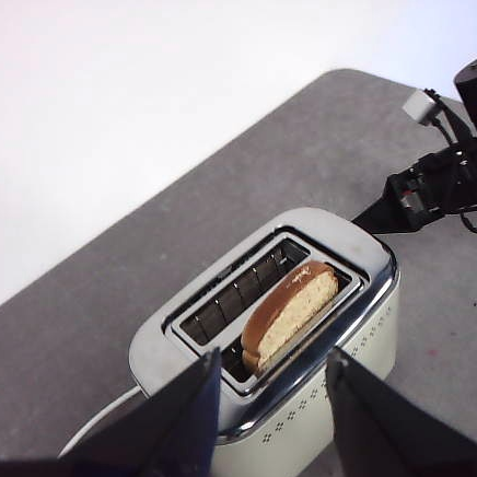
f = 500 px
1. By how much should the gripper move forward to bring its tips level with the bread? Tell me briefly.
Approximately 0.286 m.
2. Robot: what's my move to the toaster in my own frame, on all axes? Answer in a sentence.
You'd move 0.001 m to the left, 0.184 m down and 0.223 m forward.
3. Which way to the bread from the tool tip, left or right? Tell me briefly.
Right, no doubt.
